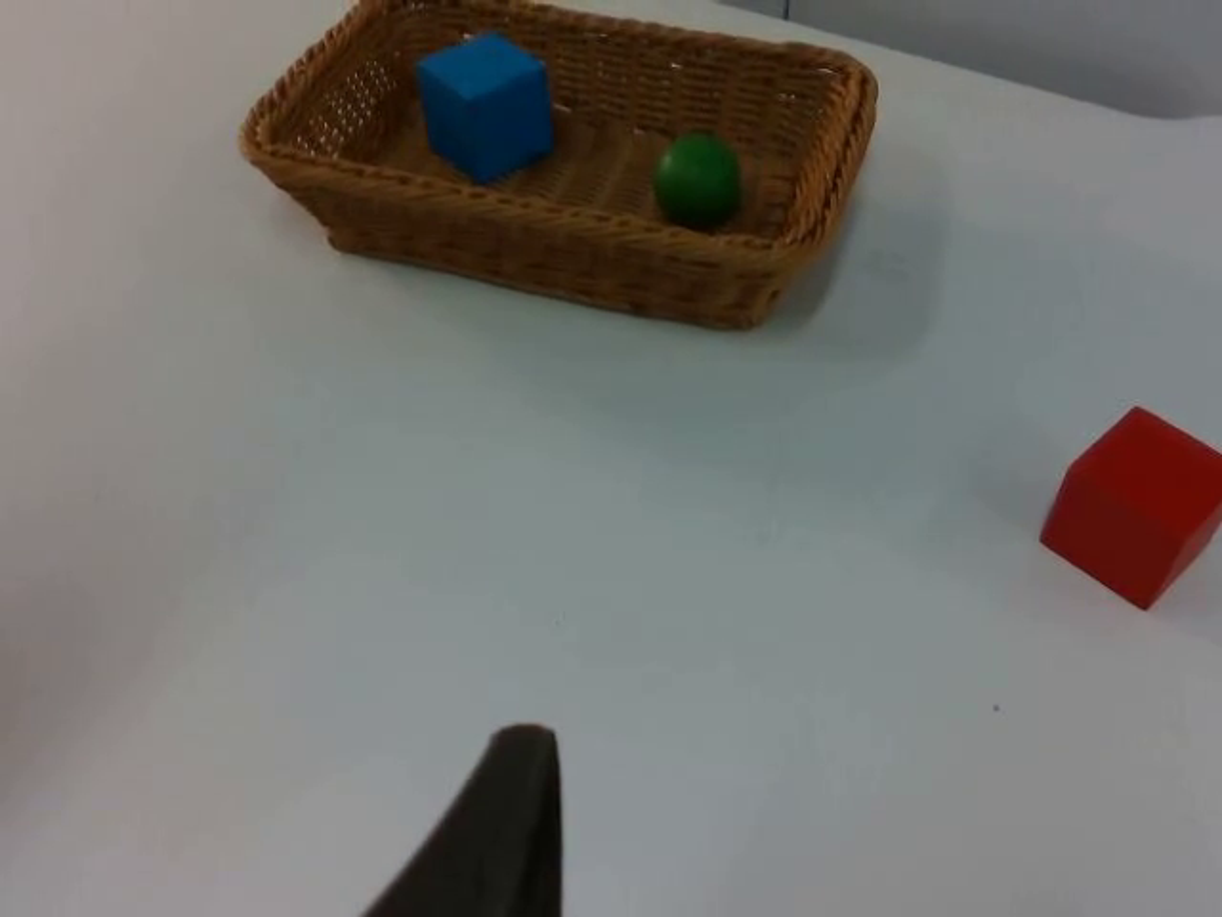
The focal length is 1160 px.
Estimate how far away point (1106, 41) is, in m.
0.714
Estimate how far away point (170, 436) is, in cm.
53.4
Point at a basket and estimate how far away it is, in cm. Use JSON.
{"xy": [569, 228], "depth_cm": 52.5}
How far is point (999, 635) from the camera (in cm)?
45.6
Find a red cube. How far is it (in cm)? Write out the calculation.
Location: (1135, 514)
Edges: (1092, 574), (1185, 434)
Size in pixels = sqrt((1185 - 1092)**2 + (574 - 434)**2) = 168 px
Physical size ~ 6.4 cm
Distance from the camera = focal length * physical size / size in pixels = 1160 * 6.4 / 168 = 44.2 cm
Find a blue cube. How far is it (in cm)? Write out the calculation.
Location: (485, 96)
Edges: (474, 39), (501, 176)
Size in pixels = sqrt((501 - 474)**2 + (176 - 39)**2) = 140 px
Physical size ~ 7.2 cm
Distance from the camera = focal length * physical size / size in pixels = 1160 * 7.2 / 140 = 59.7 cm
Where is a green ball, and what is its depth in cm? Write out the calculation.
Location: (697, 180)
Edges: (653, 181), (739, 181)
Size in pixels = 739 - 653 = 86 px
Physical size ~ 4.3 cm
Distance from the camera = focal length * physical size / size in pixels = 1160 * 4.3 / 86 = 58.0 cm
